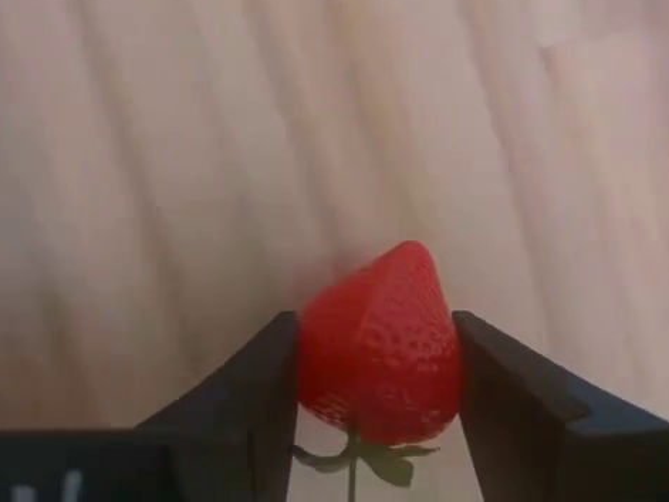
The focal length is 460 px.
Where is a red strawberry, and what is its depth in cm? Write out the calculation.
Location: (381, 361)
Endpoints: (304, 404), (454, 327)
Apparent size = √((454 - 304)² + (404 - 327)²) = 169 px
Actual size ≈ 3.5 cm
Depth = focal length · actual size / apparent size = 460 · 3.5 / 169 = 9.5 cm
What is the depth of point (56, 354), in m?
0.097
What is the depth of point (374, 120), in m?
0.117
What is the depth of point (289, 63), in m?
0.111
